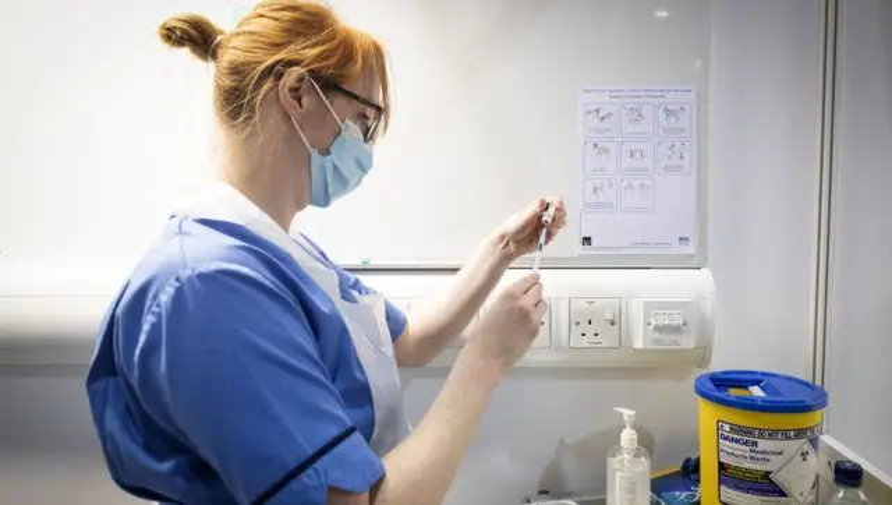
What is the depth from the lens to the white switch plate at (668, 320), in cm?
118.2
